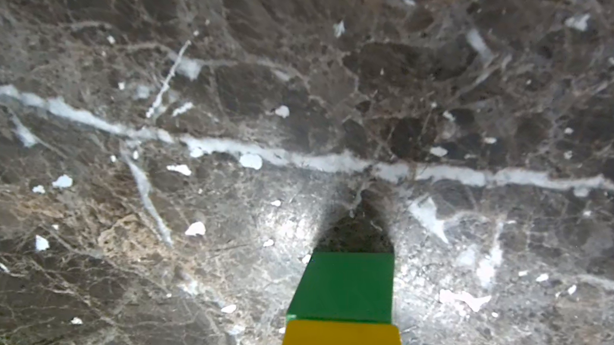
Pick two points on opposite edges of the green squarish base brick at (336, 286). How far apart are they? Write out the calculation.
Physical span ≈ 3.2 cm
Endpoints: (298, 285), (393, 289)
Span in pixels = √((393 − 298)² + (289 − 285)²) = 95 px
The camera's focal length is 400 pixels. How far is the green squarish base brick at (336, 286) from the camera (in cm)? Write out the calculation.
Distance from the camera = focal length × physical span / span in pixels = 400 × 3.2 / 95 = 13.5 cm
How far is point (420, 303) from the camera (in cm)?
15.7
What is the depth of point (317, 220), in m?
0.150
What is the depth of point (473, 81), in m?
0.128
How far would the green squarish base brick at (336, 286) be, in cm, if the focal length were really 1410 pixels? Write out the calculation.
Distance from the camera = focal length × physical span / span in pixels = 1410 × 3.2 / 95 = 47.5 cm
